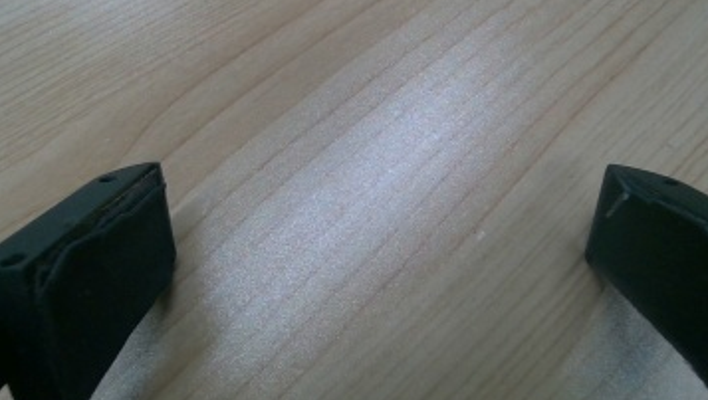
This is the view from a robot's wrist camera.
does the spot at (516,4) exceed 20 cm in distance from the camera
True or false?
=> false
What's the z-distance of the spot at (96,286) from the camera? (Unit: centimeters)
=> 6.3 cm
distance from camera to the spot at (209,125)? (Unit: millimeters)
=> 110 mm
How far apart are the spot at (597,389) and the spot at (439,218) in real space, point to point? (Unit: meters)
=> 0.048 m
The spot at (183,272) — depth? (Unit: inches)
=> 3.8 in
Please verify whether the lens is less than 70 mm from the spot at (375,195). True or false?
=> false
